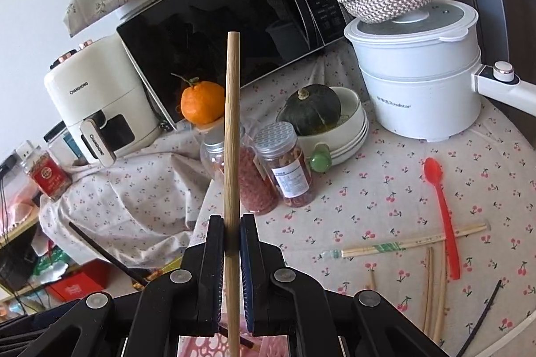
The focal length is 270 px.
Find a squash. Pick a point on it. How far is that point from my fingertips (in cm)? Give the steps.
Where the fingertips would meet: at (235, 228), depth ≈ 12.9 cm
Squash: at (203, 99), depth ≈ 43.2 cm
Ahead = object depth − fingertip depth = 43.2 − 12.9 = 30.3 cm
Right of the fingertips ≈ -5.0 cm
Down from the fingertips ≈ -12.4 cm
Total distance = √(ahead² + right² + down²) = √(30.3² + (-5.0)² + (-12.4)²) = 33.1 cm
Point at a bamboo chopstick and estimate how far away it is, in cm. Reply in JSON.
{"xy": [232, 169], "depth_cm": 11.6}
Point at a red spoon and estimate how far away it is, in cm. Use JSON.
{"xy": [431, 169], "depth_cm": 30.4}
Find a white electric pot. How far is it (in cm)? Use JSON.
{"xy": [424, 73], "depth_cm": 28.2}
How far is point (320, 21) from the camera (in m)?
0.509
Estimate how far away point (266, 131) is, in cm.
37.3
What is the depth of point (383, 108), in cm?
37.8
